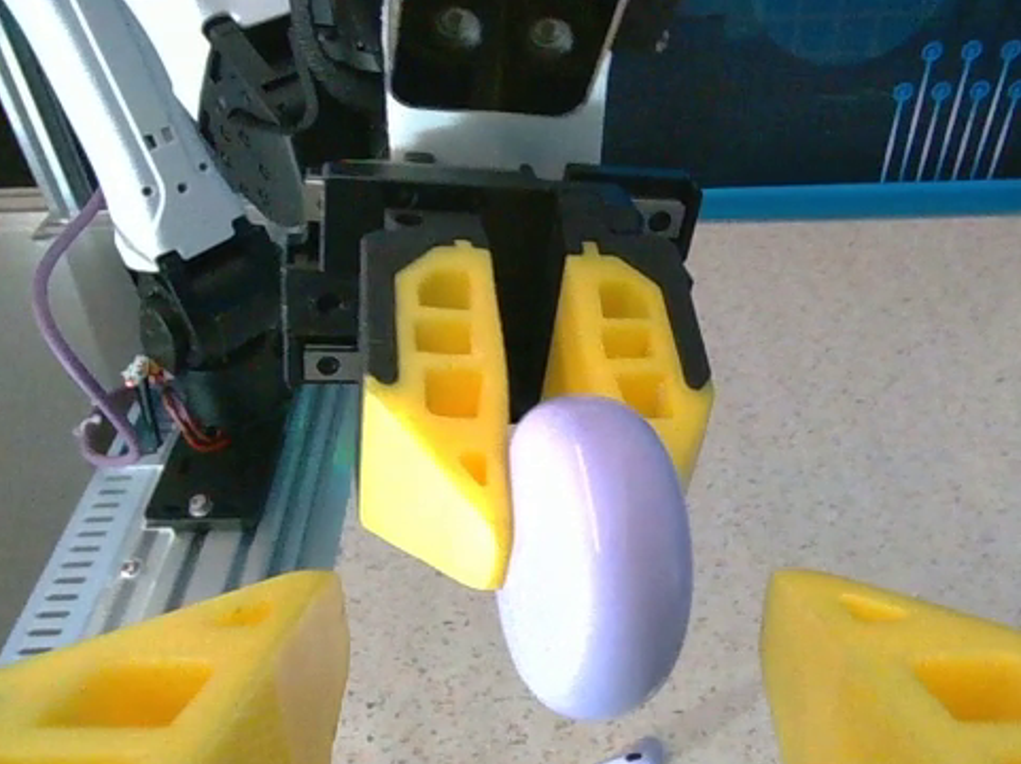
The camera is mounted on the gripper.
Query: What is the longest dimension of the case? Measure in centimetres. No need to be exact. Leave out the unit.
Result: 5
